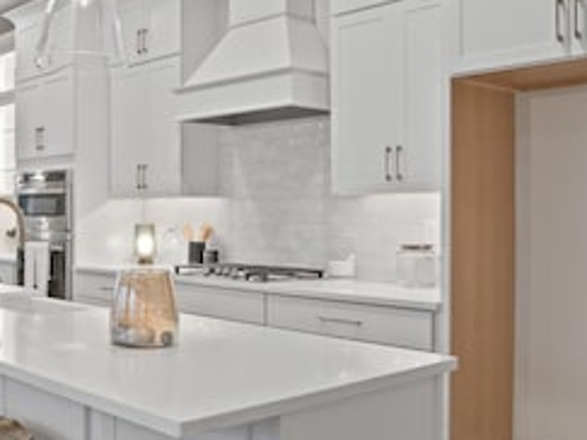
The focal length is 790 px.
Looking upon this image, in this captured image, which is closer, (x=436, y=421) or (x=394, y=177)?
(x=436, y=421)

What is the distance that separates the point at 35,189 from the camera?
5389 millimetres

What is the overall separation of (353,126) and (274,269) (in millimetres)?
1085

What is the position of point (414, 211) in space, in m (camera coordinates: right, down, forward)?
(0.57, -0.04, 4.06)

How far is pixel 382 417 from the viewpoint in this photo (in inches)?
76.2

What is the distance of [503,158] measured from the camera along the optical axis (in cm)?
369

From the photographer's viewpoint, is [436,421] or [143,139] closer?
[436,421]

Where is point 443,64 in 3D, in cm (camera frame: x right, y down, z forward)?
(57, -61, 327)

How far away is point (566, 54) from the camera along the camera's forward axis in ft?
9.64

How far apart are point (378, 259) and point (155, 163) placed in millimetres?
1474

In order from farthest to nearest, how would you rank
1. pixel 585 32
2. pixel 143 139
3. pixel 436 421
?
1. pixel 143 139
2. pixel 585 32
3. pixel 436 421

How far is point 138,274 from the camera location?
7.08 ft

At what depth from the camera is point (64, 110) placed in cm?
521

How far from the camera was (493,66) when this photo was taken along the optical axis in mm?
3123

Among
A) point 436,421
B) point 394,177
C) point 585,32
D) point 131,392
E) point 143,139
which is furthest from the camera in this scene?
point 143,139

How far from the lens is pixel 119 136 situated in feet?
16.2

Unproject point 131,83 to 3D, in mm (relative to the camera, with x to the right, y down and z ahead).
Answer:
(-1025, -863, 4874)

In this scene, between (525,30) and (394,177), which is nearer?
(525,30)

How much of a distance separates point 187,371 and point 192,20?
126 inches

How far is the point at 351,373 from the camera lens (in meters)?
1.89

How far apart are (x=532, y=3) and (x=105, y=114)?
2989 millimetres

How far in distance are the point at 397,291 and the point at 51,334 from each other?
1.77 metres

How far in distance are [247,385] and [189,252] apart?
3172mm
